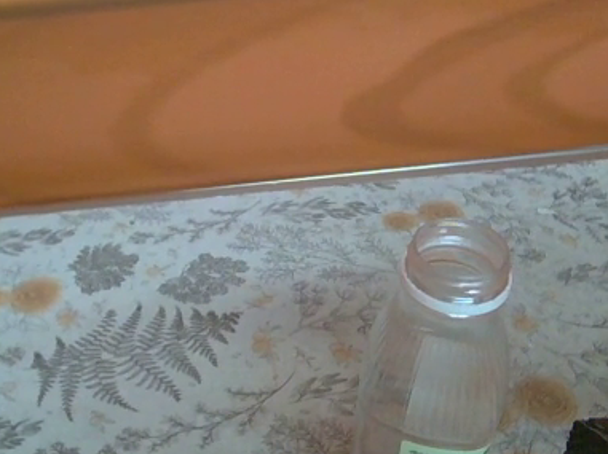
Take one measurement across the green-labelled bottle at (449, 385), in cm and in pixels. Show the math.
Physical span ~ 5.8 cm
Opposite edges: (366, 367), (505, 397)
Span in the image = sqrt((505 - 366)**2 + (397 - 367)**2) = 142 px
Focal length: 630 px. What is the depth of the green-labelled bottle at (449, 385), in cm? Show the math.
Depth = focal length * physical span / span in the image = 630 * 5.8 / 142 = 25.7 cm
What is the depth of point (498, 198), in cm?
57.6
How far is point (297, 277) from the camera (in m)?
0.507
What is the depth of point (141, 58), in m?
0.556
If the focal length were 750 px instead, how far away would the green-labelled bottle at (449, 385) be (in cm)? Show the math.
Depth = focal length * physical span / span in the image = 750 * 5.8 / 142 = 30.6 cm
